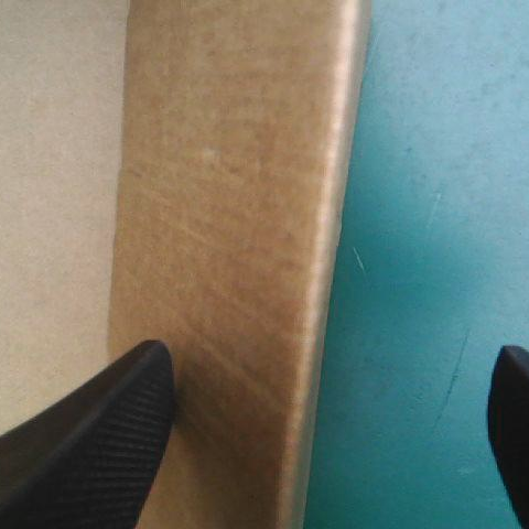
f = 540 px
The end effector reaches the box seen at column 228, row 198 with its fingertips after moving 2.1cm to the left, 4.2cm up and 0.3cm forward.
